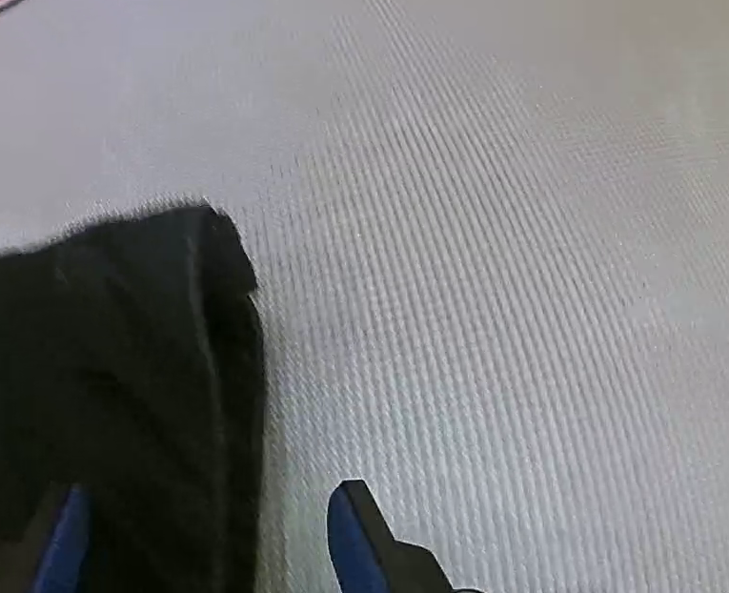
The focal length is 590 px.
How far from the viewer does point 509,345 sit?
0.535ft

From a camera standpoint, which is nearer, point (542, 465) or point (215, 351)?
point (215, 351)

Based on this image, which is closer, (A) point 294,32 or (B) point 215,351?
(B) point 215,351

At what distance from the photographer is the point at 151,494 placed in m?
0.113

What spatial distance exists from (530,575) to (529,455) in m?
0.031

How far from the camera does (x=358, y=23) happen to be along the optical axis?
0.811 feet

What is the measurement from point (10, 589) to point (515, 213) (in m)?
0.169

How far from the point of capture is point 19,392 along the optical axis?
0.122 meters

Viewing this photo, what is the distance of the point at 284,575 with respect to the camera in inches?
5.44

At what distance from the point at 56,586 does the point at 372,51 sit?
225mm

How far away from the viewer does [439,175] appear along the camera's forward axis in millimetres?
196

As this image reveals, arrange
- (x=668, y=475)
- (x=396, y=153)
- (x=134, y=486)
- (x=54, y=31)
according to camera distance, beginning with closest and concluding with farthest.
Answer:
1. (x=134, y=486)
2. (x=668, y=475)
3. (x=396, y=153)
4. (x=54, y=31)

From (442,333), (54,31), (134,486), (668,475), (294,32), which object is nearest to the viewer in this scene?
(134,486)

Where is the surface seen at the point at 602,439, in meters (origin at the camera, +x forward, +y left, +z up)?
(0.146, -0.066, -0.036)

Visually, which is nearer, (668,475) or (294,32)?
(668,475)

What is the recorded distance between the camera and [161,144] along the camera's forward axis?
22.8cm

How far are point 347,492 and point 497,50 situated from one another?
19.1 cm

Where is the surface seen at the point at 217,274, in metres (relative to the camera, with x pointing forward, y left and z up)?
(0.130, 0.033, 0.005)

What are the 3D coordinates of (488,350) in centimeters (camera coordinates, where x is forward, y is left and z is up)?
(16.3, -3.5, -1.4)

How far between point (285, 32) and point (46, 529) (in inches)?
9.26

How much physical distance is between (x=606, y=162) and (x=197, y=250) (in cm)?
14.4

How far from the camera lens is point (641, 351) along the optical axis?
0.156 m

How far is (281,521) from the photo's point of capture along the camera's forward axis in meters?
0.146
